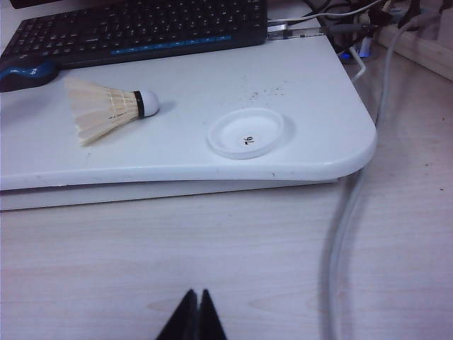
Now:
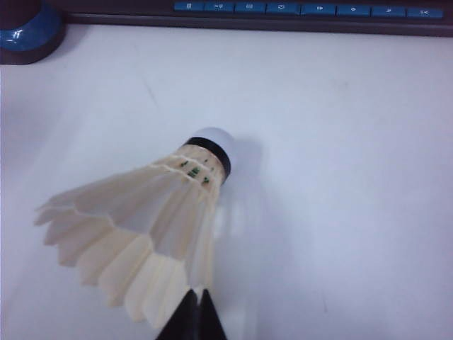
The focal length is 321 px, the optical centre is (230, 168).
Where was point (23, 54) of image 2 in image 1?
[36, 80]
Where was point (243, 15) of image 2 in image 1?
[142, 51]
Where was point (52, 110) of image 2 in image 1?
[50, 98]
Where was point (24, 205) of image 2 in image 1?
[35, 125]
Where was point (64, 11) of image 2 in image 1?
[58, 62]
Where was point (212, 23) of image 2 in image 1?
[128, 57]
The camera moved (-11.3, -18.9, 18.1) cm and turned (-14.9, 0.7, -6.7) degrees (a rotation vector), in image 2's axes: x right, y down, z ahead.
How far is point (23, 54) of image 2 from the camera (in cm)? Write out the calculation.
In image 1: (36, 80)
Lens distortion: small
Corrected for the turn = (36, 80) rotated by (14.9, -0.7, 6.7) degrees = (24, -47)
Parallax in y = -47 - 54 = -101 px
Pixels from centre = -47 - 168 = -215 px
Depth = (focal length * move down - pixels from centre * move ahead) / parallax = (321 * (-18.9) - (-215) * 18.1) / (-101) = (-6066.9 - (-3891.5)) / (-101) = -2175.4 / (-101) = 21.5 cm
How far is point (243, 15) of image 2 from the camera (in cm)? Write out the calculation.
In image 1: (142, 51)
Lens distortion: small
Corrected for the turn = (142, 51) rotated by (14.9, -0.7, 6.7) degrees = (146, -69)
Parallax in x = 146 - 243 = -97 px
Pixels from centre = 146 - 230 = -84 px
Depth = (focal length * move right - pixels from centre * move ahead) / parallax = (321 * (-11.3) - (-84) * 18.1) / (-97) = (-3627.3 - (-1520.4)) / (-97) = -2106.9 / (-97) = 21.7 cm
